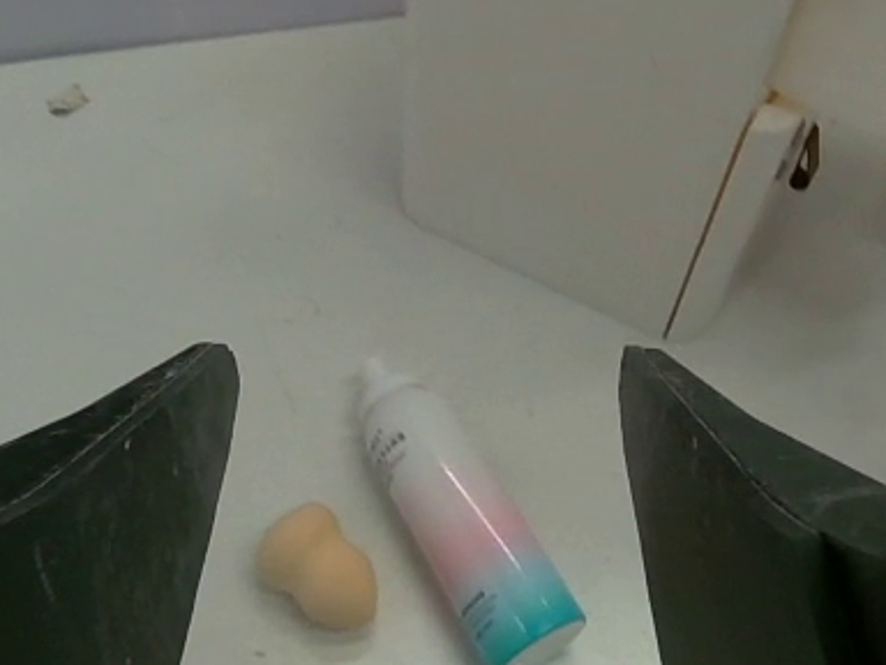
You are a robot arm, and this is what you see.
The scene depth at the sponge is 14.6 inches.
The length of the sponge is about 2.2 inches.
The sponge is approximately 1.4 inches in width.
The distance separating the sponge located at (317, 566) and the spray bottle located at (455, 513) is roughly 2.4 inches.
